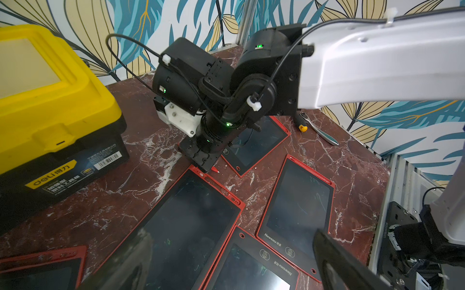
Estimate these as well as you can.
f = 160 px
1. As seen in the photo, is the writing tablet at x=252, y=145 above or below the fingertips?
above
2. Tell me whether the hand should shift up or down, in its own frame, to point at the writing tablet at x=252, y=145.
down
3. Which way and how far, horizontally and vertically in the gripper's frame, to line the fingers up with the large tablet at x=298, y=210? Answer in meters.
right 0.149m, down 0.204m
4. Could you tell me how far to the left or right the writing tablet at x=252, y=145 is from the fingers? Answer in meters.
right 0.055m
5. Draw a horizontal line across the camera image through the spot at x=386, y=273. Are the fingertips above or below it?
above
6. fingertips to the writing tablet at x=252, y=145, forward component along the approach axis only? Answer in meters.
0.323m
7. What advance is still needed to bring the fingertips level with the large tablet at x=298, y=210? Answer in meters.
0.202m
